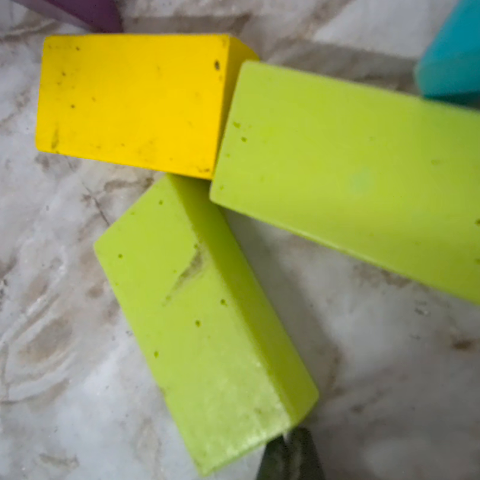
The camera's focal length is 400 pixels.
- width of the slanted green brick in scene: 3 centimetres
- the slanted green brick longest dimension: 6 centimetres
